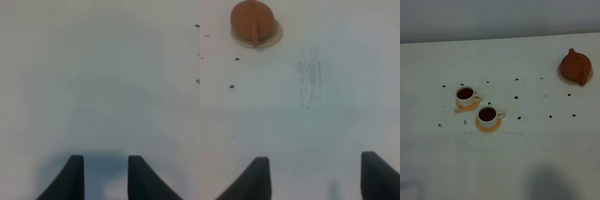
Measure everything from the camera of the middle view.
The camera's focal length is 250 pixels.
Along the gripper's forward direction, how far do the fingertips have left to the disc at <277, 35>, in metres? 0.445
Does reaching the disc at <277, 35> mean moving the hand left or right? left
